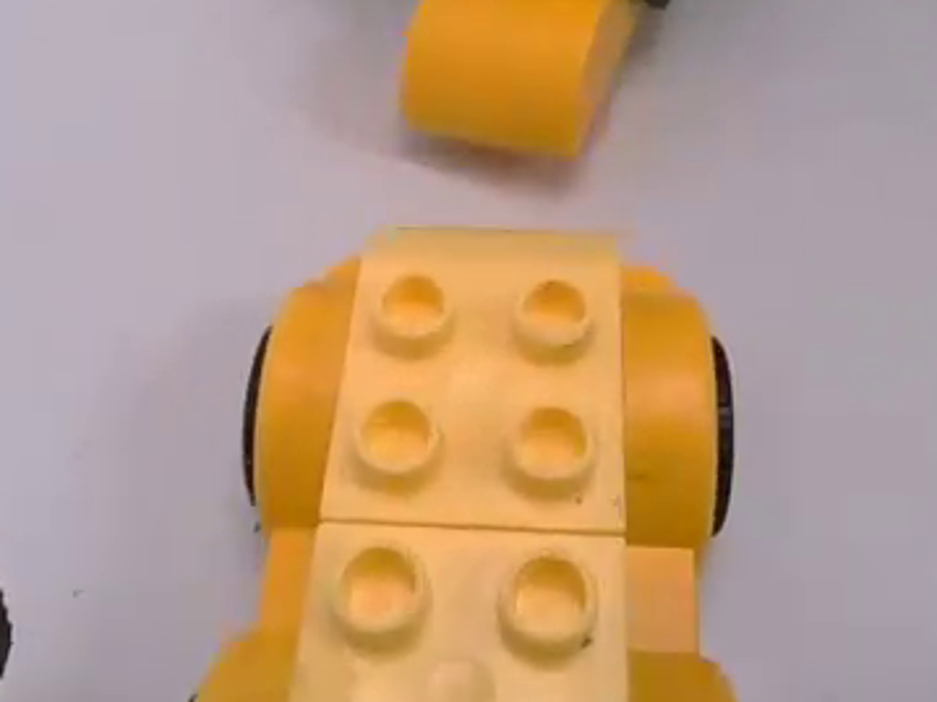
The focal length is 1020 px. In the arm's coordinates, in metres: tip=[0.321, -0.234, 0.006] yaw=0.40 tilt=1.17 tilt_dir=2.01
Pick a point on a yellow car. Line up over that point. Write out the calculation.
Yellow car: pixel (458, 531)
Spot straight below the gripper: (500, 599)
Error right in the image ≈ -0.004 m
Error up in the image ≈ 0.007 m
Image right, in the arm's axes = (cos(yaw), sin(yaw)) = (cos(0.40), sin(0.40)) = (0.921, 0.389)
Image up, in the arm's axes = (-sin(yaw), cos(yaw)) = (-0.389, 0.921)
Move = error right × image right + error up × image up = -0.004 × (0.921, 0.389) + 0.007 × (-0.389, 0.921) = (-0.006, 0.005) m
New position = tip + move = (0.321, -0.234) + (-0.006, 0.005) = (0.315, -0.229) m
Distance to move = √((-0.006)² + 0.005²) = 0.008 m
Lined up already (within 0.02 m)? 0.008 < 0.02, so yes
